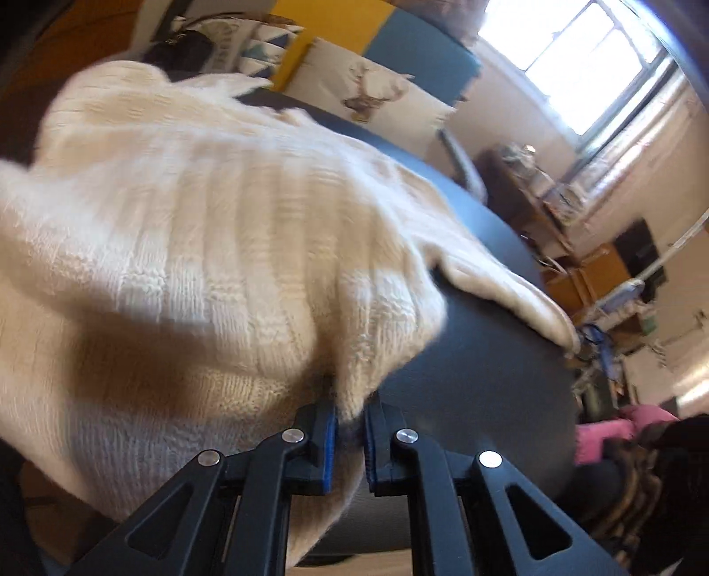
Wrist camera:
Depth of the loose sleeve located at (510, 297) from the viewer? Use inches. No need to be exact.
11 in

distance camera the surface at (140, 384)
Use inches. No need to be exact.
3 in

Which is the closer of the two, the surface at (328, 70) or the surface at (177, 347)?
the surface at (177, 347)

Can you tell how far the surface at (372, 103) is from the camera? Use inches. No need to be exact.
26 in

Distance of the surface at (139, 393) from the lens? Use inches. No need to be exact.
3 in

